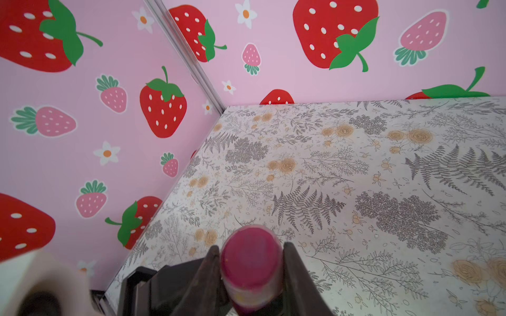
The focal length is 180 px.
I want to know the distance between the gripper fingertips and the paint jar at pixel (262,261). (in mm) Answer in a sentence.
The gap from the gripper tips to the paint jar at pixel (262,261) is around 11 millimeters.
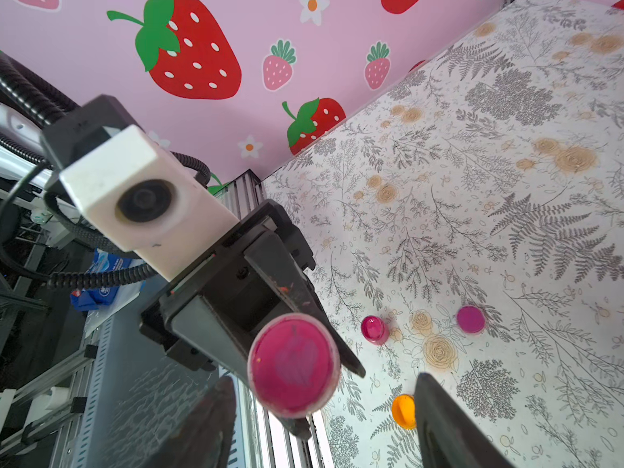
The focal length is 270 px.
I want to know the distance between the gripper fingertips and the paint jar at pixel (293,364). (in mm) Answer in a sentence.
The gap from the gripper tips to the paint jar at pixel (293,364) is around 14 millimeters.
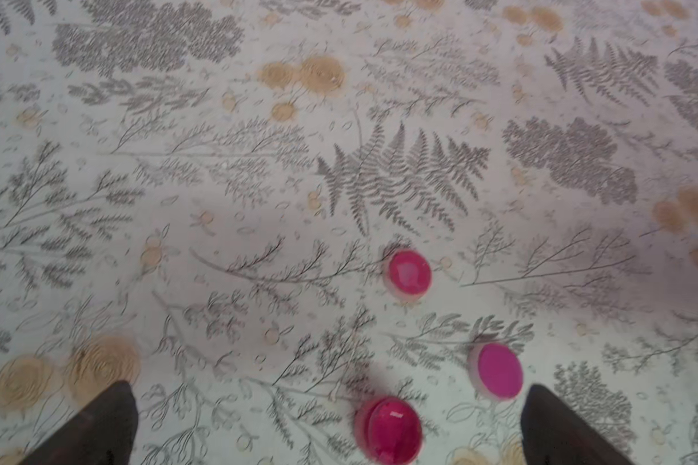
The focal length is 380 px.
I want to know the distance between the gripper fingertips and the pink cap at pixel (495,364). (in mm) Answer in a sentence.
The gap from the gripper tips to the pink cap at pixel (495,364) is around 186 millimeters.
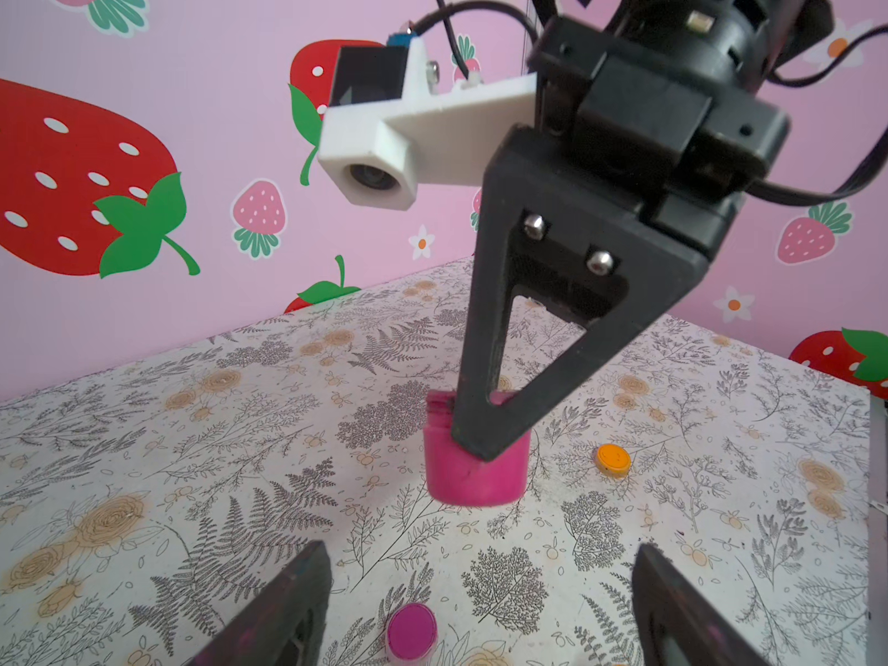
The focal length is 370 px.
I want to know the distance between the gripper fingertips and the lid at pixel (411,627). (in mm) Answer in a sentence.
The gap from the gripper tips to the lid at pixel (411,627) is around 194 millimeters.
